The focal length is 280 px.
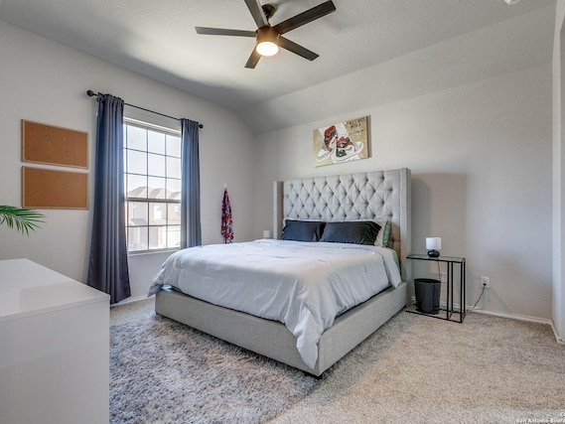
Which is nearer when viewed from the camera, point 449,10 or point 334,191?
point 449,10

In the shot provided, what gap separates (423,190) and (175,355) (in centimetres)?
329

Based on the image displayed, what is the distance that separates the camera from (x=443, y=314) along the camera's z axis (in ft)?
10.2

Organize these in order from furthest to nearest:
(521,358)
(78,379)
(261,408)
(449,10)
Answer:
1. (449,10)
2. (521,358)
3. (261,408)
4. (78,379)

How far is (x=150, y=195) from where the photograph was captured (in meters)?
3.92

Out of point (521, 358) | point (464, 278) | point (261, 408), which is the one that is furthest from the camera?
point (464, 278)

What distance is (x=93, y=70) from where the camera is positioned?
10.8 ft

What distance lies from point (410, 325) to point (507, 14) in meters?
3.09

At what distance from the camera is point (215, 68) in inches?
140

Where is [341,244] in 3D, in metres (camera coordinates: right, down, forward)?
(0.70, 0.39, 3.30)

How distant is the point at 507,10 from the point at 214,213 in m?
4.26

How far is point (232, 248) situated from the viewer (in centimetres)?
313

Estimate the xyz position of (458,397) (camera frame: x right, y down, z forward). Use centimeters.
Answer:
(106, 112, 167)

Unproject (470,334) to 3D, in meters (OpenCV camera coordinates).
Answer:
(1.74, 1.13, 2.57)

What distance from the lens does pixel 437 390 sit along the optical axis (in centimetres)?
173

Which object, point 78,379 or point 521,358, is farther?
point 521,358

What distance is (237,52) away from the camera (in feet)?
10.5

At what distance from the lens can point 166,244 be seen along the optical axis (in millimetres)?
4107

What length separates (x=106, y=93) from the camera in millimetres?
3404

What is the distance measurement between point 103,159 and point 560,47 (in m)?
4.61

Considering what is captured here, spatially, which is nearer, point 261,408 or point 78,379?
point 78,379

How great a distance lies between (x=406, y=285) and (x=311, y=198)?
5.97 ft

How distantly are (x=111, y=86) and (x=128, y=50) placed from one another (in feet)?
1.81
